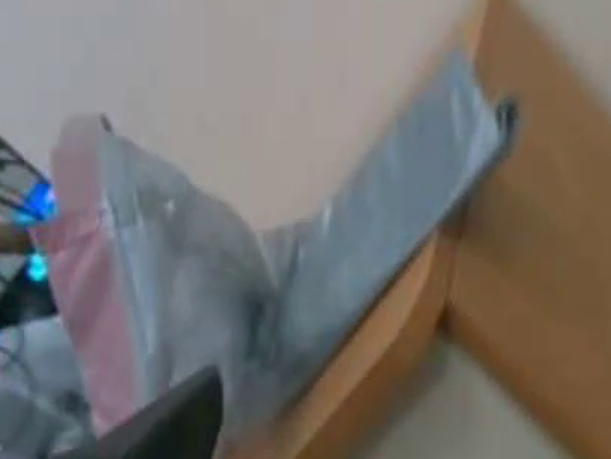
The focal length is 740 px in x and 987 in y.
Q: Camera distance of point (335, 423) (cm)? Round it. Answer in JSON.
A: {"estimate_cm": 34}
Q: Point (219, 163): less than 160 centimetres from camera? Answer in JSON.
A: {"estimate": true}
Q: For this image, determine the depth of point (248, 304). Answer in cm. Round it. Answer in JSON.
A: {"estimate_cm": 39}
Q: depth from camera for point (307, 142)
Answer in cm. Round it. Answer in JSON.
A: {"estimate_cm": 69}
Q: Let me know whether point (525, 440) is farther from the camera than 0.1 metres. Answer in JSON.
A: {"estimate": true}
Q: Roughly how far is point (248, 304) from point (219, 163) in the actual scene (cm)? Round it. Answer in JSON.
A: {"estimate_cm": 36}
